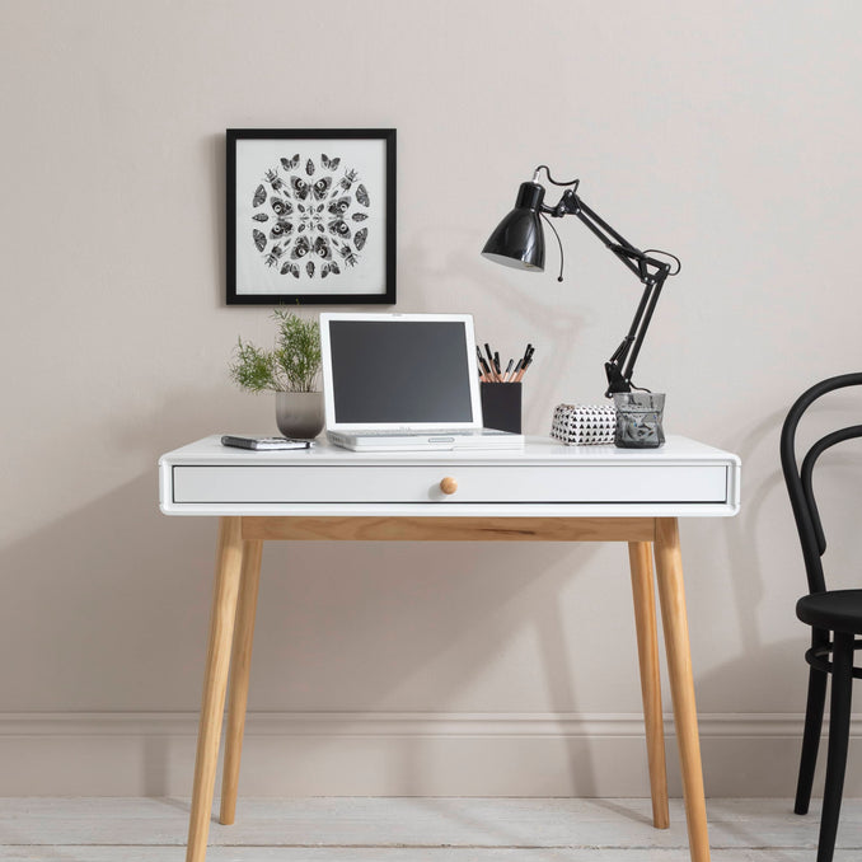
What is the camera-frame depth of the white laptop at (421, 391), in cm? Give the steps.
Opposite edges: (327, 437), (523, 437)
Real size parallel to the image plane ≈ 35.0 cm
Size in the image = 523 - 327 = 196 px
Focal length ≈ 1120 px
Distance = focal length * real size / size in the image = 1120 * 35.0 / 196 = 200.0 cm
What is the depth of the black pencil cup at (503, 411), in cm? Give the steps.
Opposite edges: (503, 381), (503, 432)
Real size parallel to the image plane ≈ 9.4 cm
Size in the image = 432 - 381 = 51 px
Distance = focal length * real size / size in the image = 1120 * 9.4 / 51 = 206.4 cm
